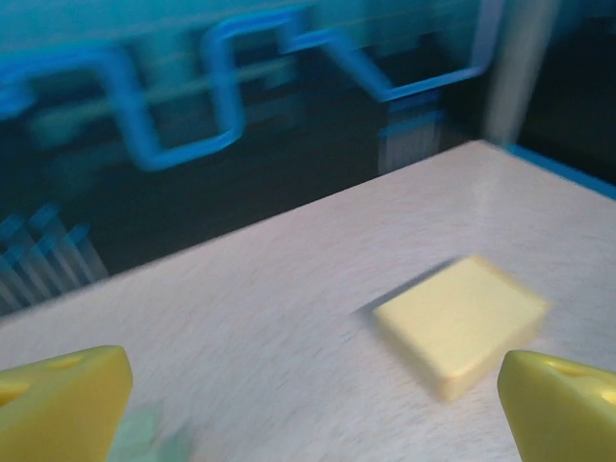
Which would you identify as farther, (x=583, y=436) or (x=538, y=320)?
(x=538, y=320)

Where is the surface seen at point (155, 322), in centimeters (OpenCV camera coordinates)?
(-19.1, 11.5, 46.6)

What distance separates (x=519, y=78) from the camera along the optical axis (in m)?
0.69

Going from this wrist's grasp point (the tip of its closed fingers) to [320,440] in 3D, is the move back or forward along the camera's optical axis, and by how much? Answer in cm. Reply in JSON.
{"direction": "forward", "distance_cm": 25.2}

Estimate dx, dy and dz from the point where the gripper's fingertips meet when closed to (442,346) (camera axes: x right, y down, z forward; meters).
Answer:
(0.131, 0.080, 0.274)

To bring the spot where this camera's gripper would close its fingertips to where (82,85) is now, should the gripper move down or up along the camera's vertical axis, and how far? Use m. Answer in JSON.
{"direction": "up", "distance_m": 0.191}

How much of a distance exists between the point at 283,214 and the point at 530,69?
522 millimetres

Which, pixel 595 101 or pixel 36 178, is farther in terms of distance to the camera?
pixel 595 101

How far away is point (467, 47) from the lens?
25.01 inches

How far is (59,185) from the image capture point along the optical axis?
1.438ft

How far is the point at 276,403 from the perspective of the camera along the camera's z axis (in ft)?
1.23

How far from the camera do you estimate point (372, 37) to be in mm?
538

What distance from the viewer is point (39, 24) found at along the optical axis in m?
0.36

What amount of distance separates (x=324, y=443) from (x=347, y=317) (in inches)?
5.77

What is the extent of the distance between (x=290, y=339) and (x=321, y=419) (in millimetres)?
99

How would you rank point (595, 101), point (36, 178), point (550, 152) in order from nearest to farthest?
point (36, 178)
point (595, 101)
point (550, 152)

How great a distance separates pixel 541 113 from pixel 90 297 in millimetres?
822

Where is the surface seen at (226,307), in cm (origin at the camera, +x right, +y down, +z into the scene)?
(-10.4, 9.8, 47.7)

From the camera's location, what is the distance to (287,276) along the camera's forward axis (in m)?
0.51

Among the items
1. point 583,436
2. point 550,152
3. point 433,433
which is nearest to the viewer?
point 583,436

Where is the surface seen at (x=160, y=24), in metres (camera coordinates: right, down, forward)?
(-0.161, -0.225, 0.405)

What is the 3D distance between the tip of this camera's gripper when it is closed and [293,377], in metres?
0.33

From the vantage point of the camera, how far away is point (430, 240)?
1.802ft

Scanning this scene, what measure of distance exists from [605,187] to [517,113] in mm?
207

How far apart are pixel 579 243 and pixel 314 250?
374 millimetres

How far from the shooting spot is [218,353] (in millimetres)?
425

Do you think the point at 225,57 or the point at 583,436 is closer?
the point at 583,436
